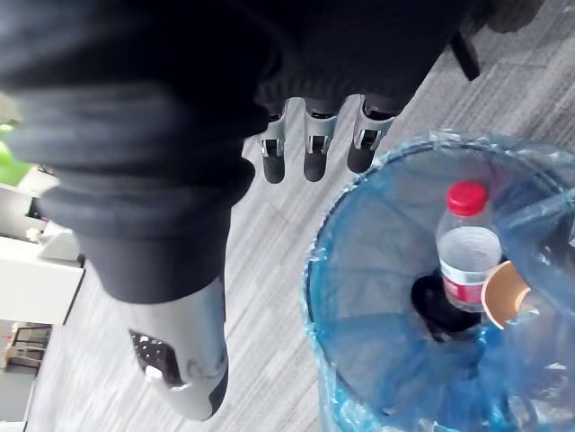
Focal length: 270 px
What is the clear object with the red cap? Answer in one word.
Bottle
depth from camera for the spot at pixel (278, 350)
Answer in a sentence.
The camera depth at the spot at pixel (278, 350) is 672 millimeters.
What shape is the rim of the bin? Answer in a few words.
Round, like a circle
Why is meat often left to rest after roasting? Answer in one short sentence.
Resting helps the meat hold on to its juices when it is cut.
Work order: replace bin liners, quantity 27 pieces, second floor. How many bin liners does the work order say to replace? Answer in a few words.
27 pieces
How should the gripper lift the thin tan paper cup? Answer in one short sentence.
Grip it gently by the side so that it doesn't get crushed.
